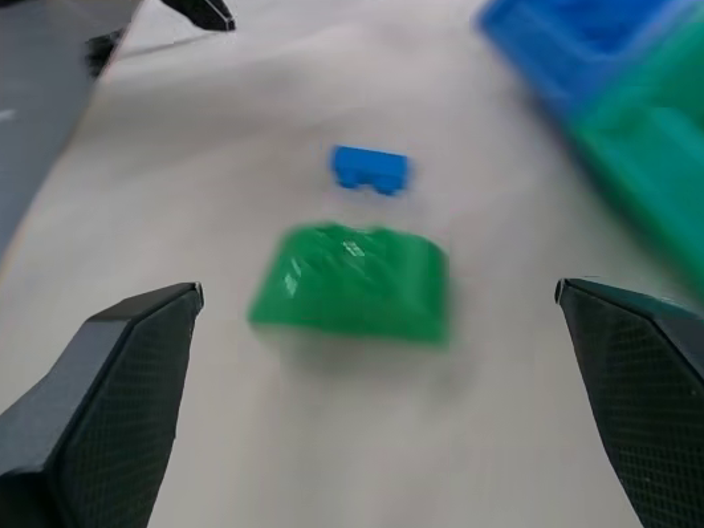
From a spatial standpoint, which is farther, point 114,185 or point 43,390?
point 114,185

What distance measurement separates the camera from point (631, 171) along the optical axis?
17.3cm

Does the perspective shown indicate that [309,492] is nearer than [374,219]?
Yes

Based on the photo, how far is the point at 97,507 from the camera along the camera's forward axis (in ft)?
0.204

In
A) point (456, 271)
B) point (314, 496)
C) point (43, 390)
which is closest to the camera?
point (43, 390)

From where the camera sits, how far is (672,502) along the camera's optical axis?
6.8 cm

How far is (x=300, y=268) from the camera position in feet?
0.536

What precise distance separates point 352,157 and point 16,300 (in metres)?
0.136

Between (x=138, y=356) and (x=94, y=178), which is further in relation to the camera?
(x=94, y=178)

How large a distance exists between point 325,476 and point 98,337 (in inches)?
3.26

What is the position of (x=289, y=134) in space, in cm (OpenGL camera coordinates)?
(-3.1, 6.5, -26.1)

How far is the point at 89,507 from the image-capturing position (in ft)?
0.199

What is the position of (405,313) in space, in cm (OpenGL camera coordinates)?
(1.6, -1.5, -15.8)

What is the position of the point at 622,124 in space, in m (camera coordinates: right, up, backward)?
(0.096, 0.050, -0.183)

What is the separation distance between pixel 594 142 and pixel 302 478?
0.151 m

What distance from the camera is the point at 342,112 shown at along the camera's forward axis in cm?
27.4

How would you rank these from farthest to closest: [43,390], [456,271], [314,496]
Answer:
[456,271]
[314,496]
[43,390]

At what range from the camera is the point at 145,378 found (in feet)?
0.246

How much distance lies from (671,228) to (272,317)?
12.6cm

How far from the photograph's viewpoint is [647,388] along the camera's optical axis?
74 mm

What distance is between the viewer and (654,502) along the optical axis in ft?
0.236

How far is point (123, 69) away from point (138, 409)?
0.303 metres
